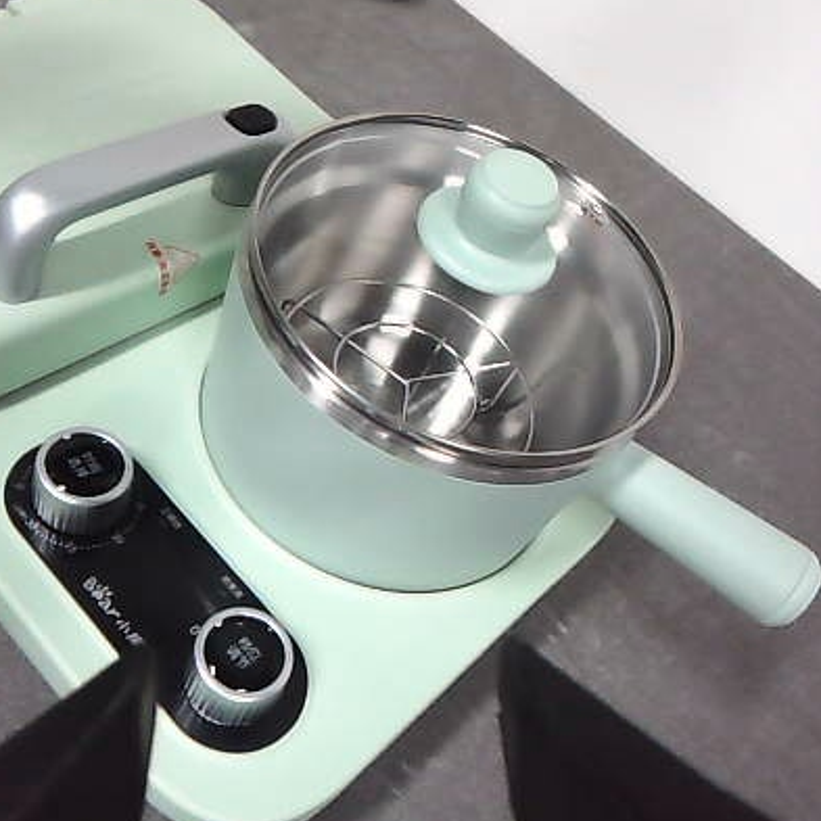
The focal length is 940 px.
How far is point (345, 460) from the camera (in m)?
0.299
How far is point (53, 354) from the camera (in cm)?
35.0
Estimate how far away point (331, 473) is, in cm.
30.6
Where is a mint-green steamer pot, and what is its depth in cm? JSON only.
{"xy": [446, 352], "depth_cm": 38.2}
